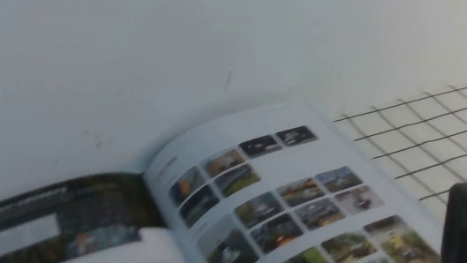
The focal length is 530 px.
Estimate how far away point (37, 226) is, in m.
0.514
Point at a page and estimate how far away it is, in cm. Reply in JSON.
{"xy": [274, 206], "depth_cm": 49.7}
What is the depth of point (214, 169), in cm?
55.0
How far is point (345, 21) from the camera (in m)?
0.653
